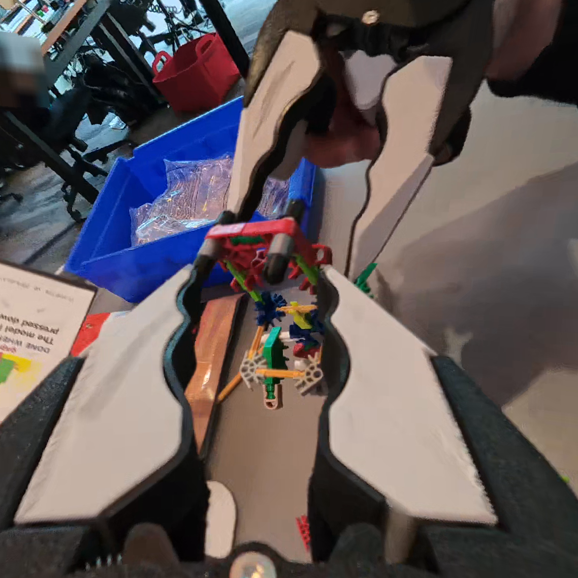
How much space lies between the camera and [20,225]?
318.6 cm

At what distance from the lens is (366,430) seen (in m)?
0.07

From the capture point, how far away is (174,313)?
10.6 centimetres

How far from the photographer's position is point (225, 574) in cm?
4.9

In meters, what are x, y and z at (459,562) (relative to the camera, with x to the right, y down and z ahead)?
(0.023, 0.038, 0.056)

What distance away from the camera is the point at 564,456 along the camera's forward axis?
0.846 feet

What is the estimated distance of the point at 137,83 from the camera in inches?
116.41

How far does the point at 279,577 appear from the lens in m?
0.05

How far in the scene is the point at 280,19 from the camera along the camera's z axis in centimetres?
20.3

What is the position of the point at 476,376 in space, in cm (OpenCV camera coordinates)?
(13.6, 6.6, 30.7)

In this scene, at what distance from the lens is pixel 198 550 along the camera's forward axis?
31.4 cm

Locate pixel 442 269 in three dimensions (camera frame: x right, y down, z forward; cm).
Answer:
(13.2, -1.5, 37.3)
